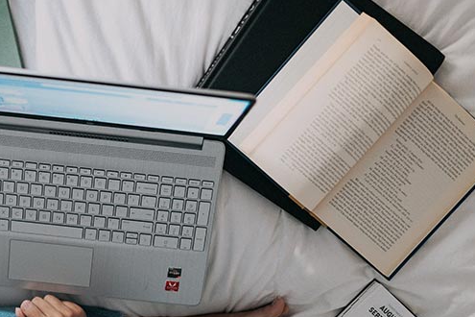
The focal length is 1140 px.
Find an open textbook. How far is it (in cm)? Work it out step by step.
Position in the image: (366, 139)
Endpoints: (289, 60), (444, 216)
Span in the image = sqrt((444 - 289)^2 + (216 - 60)^2) = 220 px
Physical span: about 29.8 cm
Depth = focal length * physical span / span in the image = 1140 * 29.8 / 220 = 154.4 cm
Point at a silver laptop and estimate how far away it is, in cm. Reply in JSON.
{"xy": [84, 182], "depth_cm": 151.5}
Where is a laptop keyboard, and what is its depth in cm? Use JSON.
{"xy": [83, 203], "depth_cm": 152.2}
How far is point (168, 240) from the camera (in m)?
1.524
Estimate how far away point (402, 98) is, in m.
1.531
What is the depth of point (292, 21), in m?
1.548
